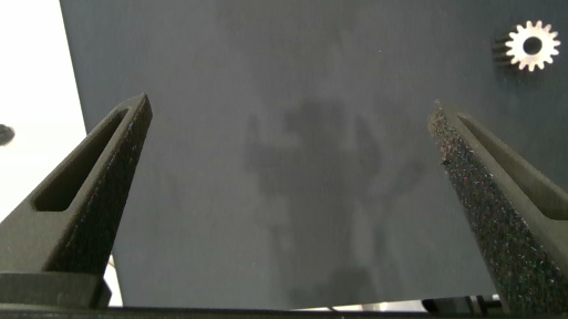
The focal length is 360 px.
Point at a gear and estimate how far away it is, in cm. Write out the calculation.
Location: (532, 42)
Edges: (518, 65), (547, 25)
Size in pixels = √((547 − 518)² + (65 − 25)²) = 49 px
True size ≈ 4.1 cm
Depth = focal length × true size / size in pixels = 360 × 4.1 / 49 = 30.1 cm
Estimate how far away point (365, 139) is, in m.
0.353
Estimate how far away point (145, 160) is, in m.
0.385
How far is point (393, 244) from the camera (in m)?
0.358
